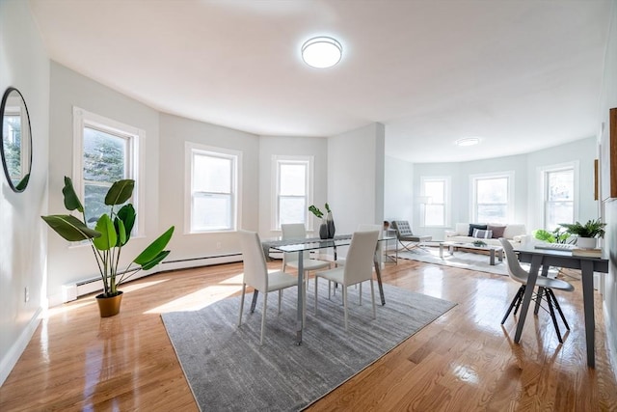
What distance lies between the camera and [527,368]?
5.65 feet

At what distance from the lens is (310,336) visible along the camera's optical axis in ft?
6.96

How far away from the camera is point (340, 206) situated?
505 centimetres

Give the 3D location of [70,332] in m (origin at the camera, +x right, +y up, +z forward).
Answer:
(-2.09, -1.11, 2.15)

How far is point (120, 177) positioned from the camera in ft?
11.6

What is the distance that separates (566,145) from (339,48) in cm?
627

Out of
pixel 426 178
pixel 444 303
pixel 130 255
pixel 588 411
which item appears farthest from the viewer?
pixel 426 178

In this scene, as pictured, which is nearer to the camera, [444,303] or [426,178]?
[444,303]

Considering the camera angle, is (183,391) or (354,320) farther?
(354,320)

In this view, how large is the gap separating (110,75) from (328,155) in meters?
3.75

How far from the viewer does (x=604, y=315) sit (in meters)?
2.43

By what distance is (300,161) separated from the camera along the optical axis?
17.5 ft

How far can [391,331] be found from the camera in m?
2.22

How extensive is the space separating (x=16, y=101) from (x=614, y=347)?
15.3 feet

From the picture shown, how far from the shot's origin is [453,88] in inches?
120

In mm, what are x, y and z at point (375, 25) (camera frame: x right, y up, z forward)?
(551, 1482, 2008)

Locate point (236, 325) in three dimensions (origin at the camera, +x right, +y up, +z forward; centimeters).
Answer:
(-67, -112, 229)

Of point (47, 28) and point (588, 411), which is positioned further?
point (47, 28)

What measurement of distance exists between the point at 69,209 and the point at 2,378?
148 centimetres

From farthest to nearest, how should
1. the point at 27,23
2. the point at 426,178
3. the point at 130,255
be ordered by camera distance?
the point at 426,178, the point at 130,255, the point at 27,23

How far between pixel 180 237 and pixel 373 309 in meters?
3.42

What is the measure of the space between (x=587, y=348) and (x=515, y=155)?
6.42 m

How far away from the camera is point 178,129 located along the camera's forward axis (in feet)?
13.9
